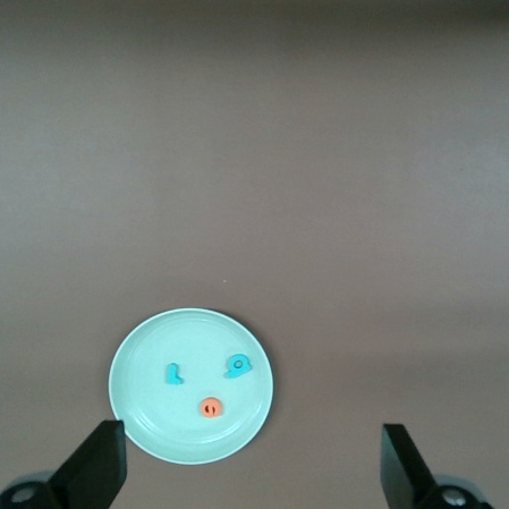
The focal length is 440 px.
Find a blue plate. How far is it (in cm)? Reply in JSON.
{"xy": [191, 376], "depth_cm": 55.3}
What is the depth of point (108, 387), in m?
0.555
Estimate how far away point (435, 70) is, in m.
0.528
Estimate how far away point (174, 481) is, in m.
0.573
